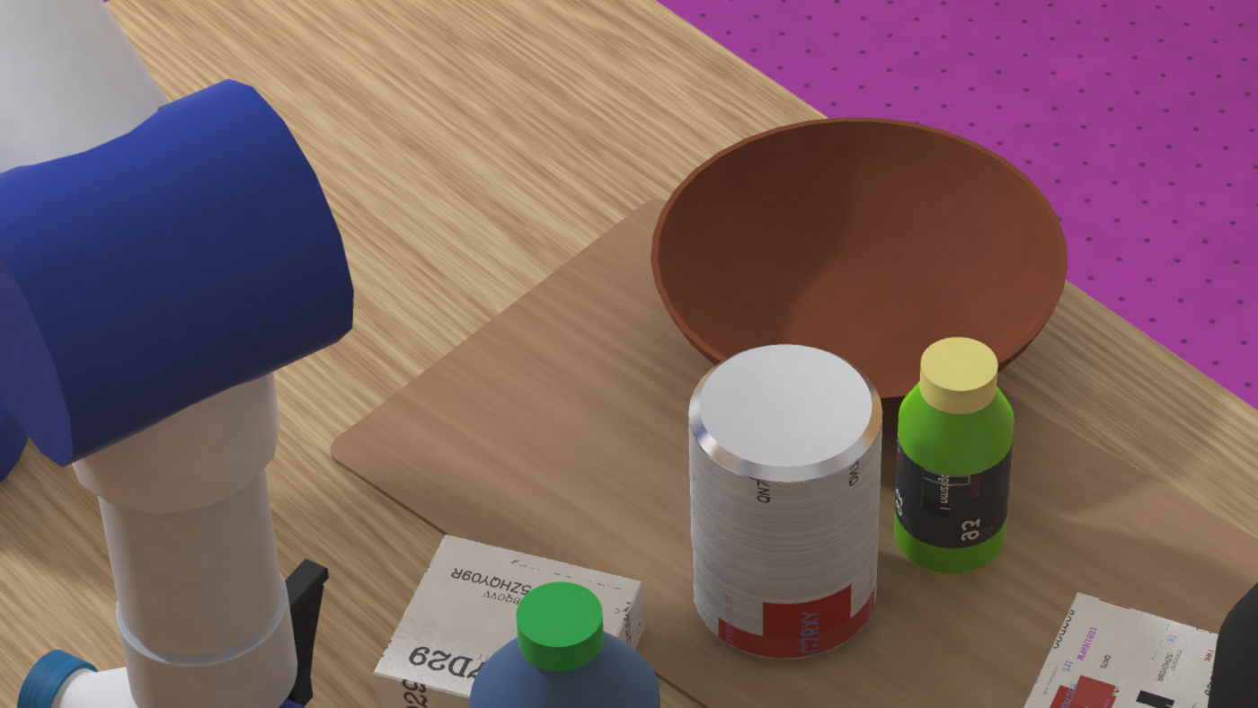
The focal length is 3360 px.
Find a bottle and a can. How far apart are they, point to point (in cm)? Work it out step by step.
Bottle: at (953, 460), depth: about 131.9 cm
Can: at (784, 500), depth: about 126.5 cm
Difference in the image plane: about 7.0 cm
Depth difference = 131.9 - 126.5 = 5.4 cm
Straight-line distance = sqrt(difference in the image plane^2 + depth difference^2) = sqrt(7.0^2 + 5.4^2) = 8.8 cm
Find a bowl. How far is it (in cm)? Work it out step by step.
Position in the image: (859, 248)
Edges: (668, 200), (1052, 313)
Span in pixels = sqrt((1052 - 668)^2 + (313 - 200)^2) = 400 px
Actual span: about 17.6 cm
Depth = focal length * actual span / span in pixels = 3360 * 17.6 / 400 = 147.8 cm
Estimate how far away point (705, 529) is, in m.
1.302
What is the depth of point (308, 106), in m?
1.592
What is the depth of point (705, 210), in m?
1.477
